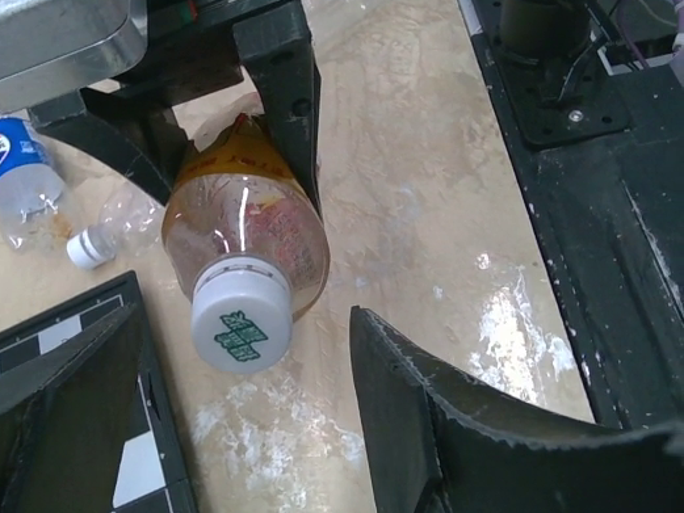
Is the target, the blue label at pixel (3, 143), left or right of where the fingers are? Tell me briefly.
Should be left.

How distant is the small white cap at pixel (84, 255) from the gripper fingertips? (in centimetres) Tell me briefly.
About 29.6 centimeters.

How much more forward travel do the fingers need to be level with the blue label at pixel (3, 143)? (in centimetres) Tell me briefly.
28.5 centimeters along the approach axis.

